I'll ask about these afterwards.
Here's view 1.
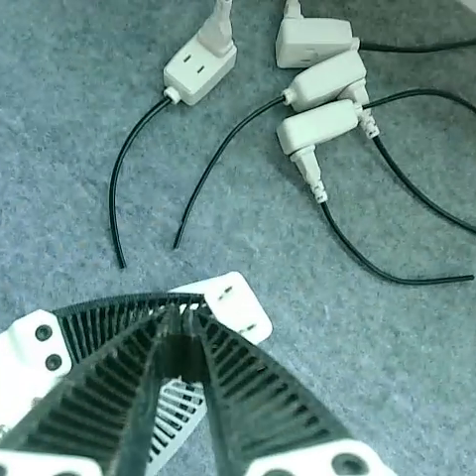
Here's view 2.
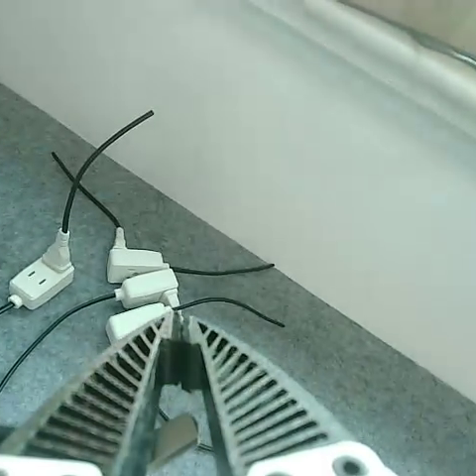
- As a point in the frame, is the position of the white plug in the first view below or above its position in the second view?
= above
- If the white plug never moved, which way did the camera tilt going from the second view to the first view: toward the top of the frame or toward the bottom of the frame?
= toward the bottom of the frame
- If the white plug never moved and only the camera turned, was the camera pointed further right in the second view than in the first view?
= yes
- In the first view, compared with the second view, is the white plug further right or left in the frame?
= right
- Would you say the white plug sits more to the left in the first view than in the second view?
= no
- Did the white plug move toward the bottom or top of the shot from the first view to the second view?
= bottom
